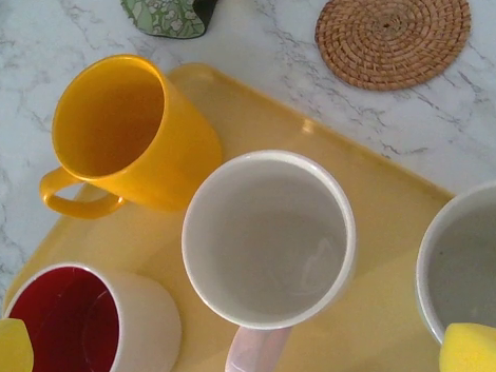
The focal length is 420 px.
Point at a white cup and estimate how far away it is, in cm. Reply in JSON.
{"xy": [269, 231], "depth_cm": 27.4}
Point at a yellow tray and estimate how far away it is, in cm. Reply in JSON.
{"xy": [356, 371], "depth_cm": 24.9}
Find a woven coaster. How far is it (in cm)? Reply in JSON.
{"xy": [394, 26], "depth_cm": 30.5}
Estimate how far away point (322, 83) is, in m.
0.316
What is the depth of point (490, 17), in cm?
28.8
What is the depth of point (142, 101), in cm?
29.0
